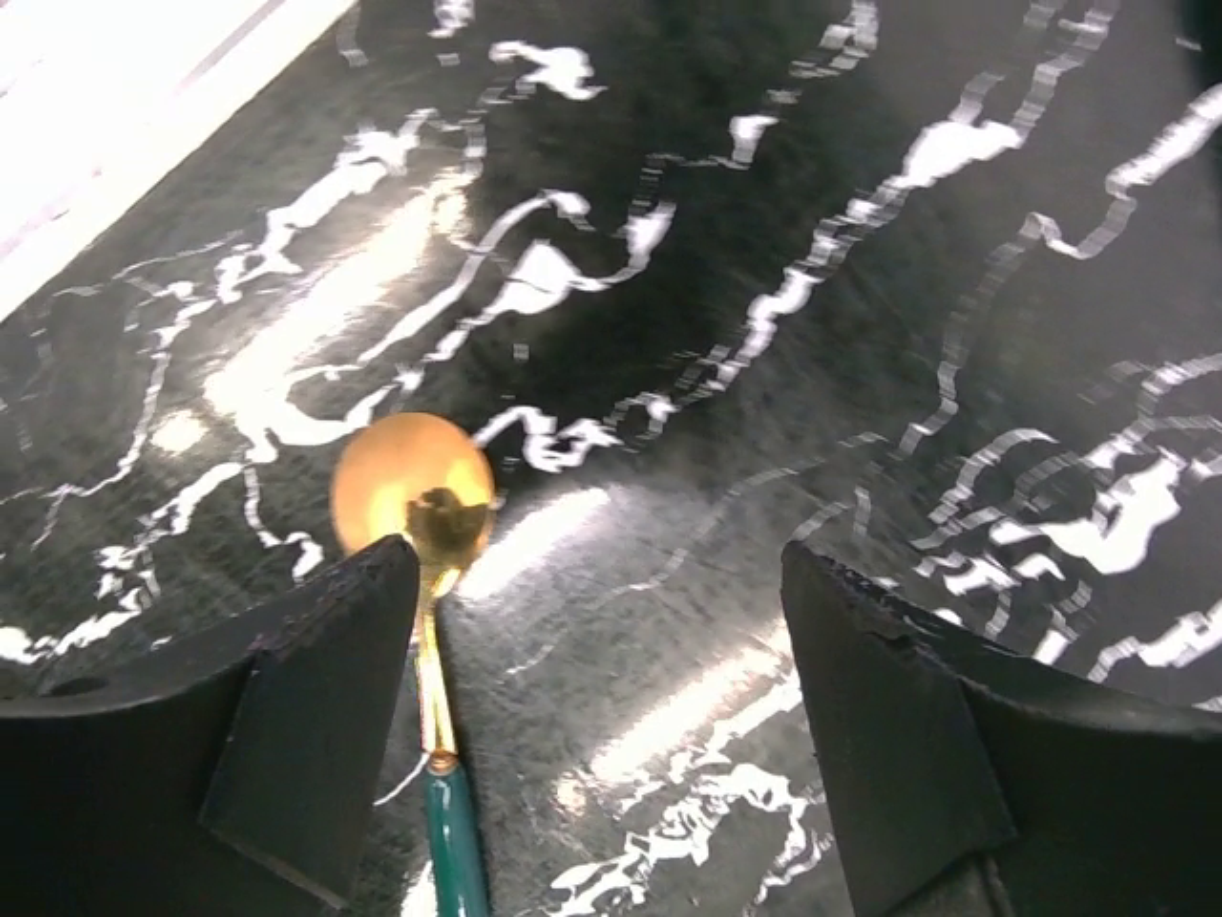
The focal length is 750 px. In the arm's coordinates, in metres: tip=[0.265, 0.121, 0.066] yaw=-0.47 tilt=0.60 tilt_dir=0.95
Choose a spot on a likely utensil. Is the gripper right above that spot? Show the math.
Likely utensil: pixel (413, 478)
Where the gripper would land: (585, 478)
Error right in the image ≈ -0.045 m
Error up in the image ≈ 0.003 m
Image right, in the arm's axes = (cos(yaw), sin(yaw)) = (cos(-0.47), sin(-0.47)) = (0.892, -0.453)
Image up, in the arm's axes = (-sin(yaw), cos(yaw)) = (0.453, 0.892)
Move = error right × image right + error up × image up = -0.045 × (0.892, -0.453) + 0.003 × (0.453, 0.892) = (-0.039, 0.023) m
New position = tip + move = (0.265, 0.121) + (-0.039, 0.023) = (0.226, 0.144) m
Distance to move = √((-0.039)² + 0.023²) = 0.045 m
Lined up (within 0.02 m)? 0.045 ≥ 0.02, so no
